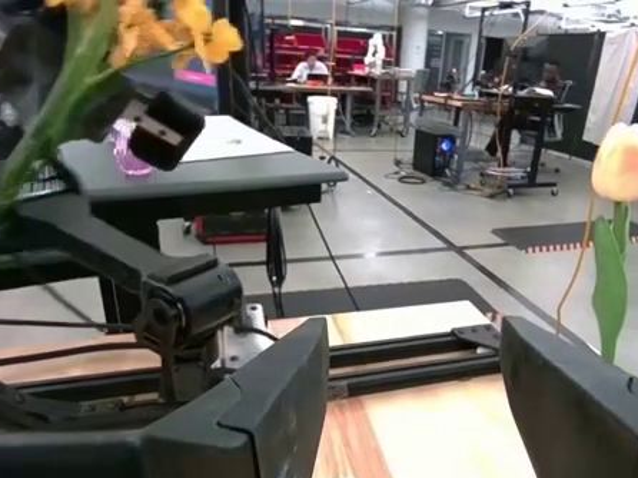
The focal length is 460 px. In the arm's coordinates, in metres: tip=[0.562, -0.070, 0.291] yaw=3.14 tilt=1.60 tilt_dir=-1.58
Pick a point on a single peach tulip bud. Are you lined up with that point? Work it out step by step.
Single peach tulip bud: at (622, 161)
Spot straight below the gripper: below the image
Error right in the image ≈ 0.129 m
Error up in the image ≈ 0.162 m
Image right, in the arm's axes = (cos(yaw), sin(yaw)) = (cos(3.14), sin(3.14)) = (-1.000, 0.002)
Image up, in the arm's axes = (-sin(yaw), cos(yaw)) = (-0.002, -1.000)
Move = error right × image right + error up × image up = 0.129 × (-1.000, 0.002) + 0.162 × (-0.002, -1.000) = (-0.129, -0.162) m
Goal = tip + move = (0.562, -0.070) + (-0.129, -0.162) = (0.433, -0.232) m
Length of the move = √((-0.129)² + (-0.162)²) = 0.207 m
Lined up (within 0.02 m)? 0.207 ≥ 0.02, so no
